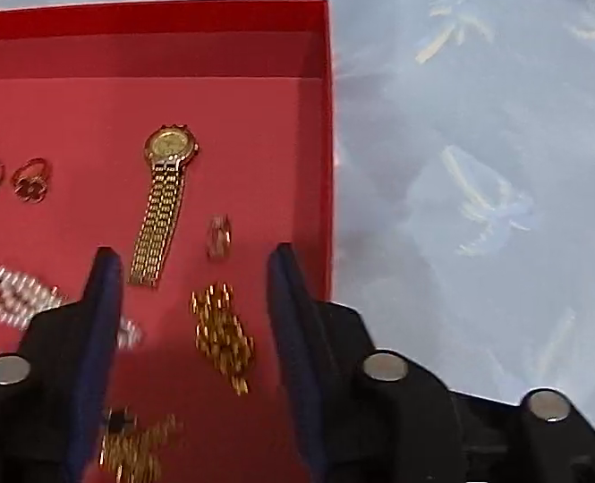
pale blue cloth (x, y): (x=594, y=154)
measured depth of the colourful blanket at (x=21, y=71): not in the image
